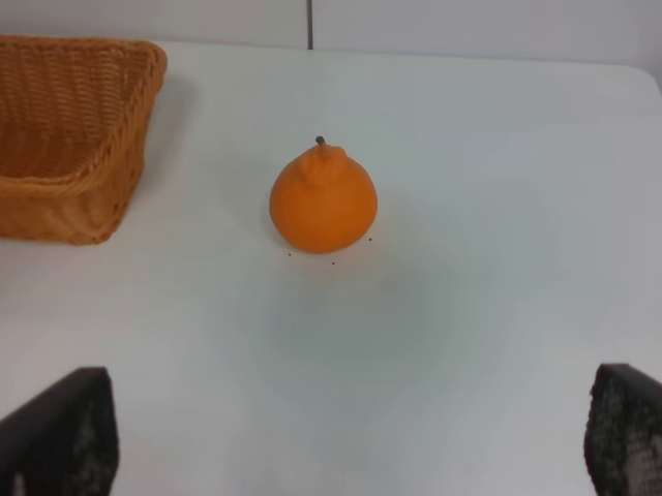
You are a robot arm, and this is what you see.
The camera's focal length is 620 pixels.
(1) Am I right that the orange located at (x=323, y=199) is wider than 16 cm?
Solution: No.
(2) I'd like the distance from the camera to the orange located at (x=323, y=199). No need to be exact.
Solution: 45 cm.
